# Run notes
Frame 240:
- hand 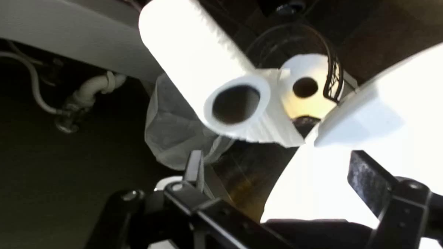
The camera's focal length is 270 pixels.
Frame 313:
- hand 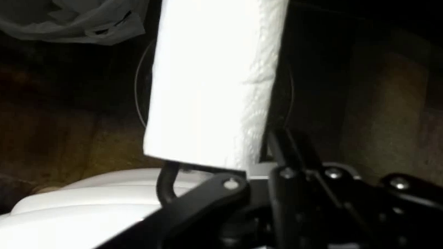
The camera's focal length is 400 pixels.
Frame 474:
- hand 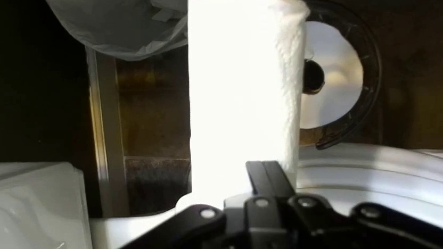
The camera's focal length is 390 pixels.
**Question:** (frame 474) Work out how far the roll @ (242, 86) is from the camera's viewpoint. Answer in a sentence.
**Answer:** Relative to the camera, the roll @ (242, 86) sits at a depth of 17.2 centimeters.

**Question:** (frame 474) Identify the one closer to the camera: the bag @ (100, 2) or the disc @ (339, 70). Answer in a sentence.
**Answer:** Of the two, the bag @ (100, 2) and the disc @ (339, 70), the one nearest the camera is the disc.

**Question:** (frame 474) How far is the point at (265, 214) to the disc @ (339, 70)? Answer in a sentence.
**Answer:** A straight line from the point at (265, 214) to the disc @ (339, 70) would be 39.7 centimeters long.

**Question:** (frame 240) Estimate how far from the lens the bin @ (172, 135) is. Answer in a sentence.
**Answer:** The bin @ (172, 135) has a depth from the camera of 77.8 centimeters.

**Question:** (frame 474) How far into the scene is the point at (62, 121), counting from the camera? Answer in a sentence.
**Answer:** Seen from the camera, the point at (62, 121) lies at a depth of 74.0 centimeters.

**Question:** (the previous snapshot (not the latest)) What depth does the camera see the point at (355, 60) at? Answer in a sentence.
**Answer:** The camera sees the point at (355, 60) at a depth of 80.0 centimeters.

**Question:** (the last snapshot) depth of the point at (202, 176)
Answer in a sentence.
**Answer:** The depth of the point at (202, 176) is 18.5 centimeters.

